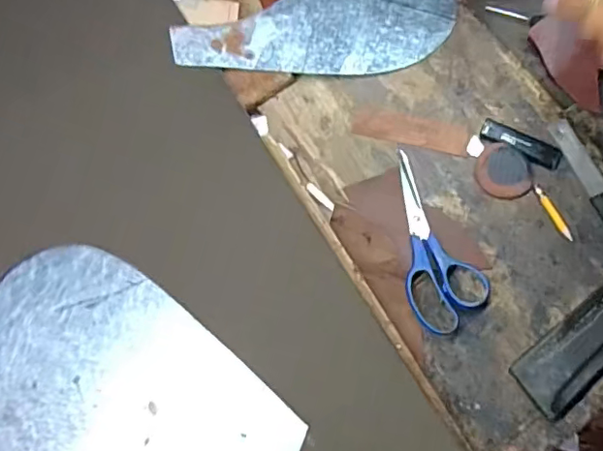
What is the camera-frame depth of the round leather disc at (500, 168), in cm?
54.6
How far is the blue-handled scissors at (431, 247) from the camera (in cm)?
53.0
